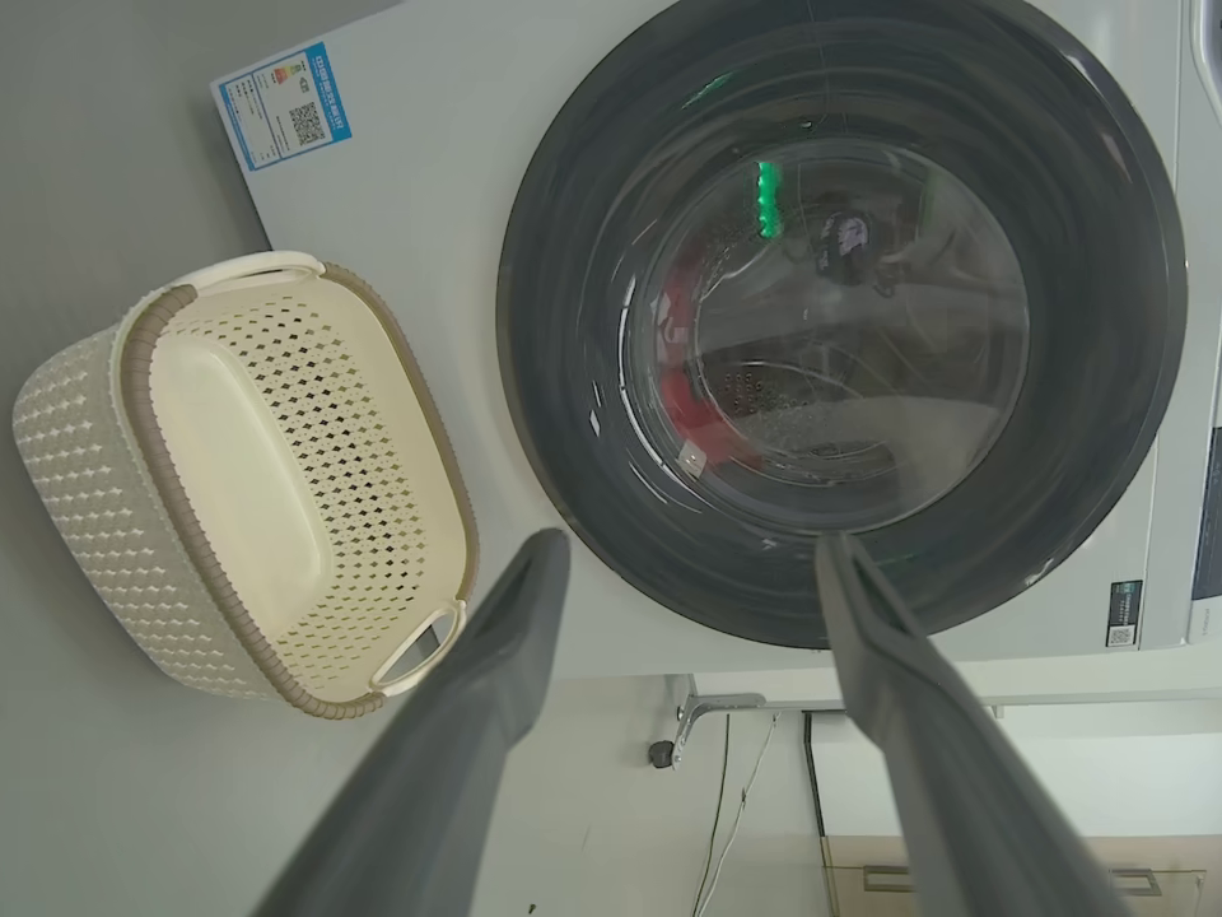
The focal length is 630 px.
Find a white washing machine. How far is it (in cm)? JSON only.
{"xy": [858, 265], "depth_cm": 49.6}
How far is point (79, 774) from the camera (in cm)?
36.4
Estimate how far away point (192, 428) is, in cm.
46.5
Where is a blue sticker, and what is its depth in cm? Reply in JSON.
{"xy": [280, 99], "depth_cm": 44.5}
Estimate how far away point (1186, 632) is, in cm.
49.0
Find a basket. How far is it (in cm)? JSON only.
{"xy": [236, 450], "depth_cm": 49.2}
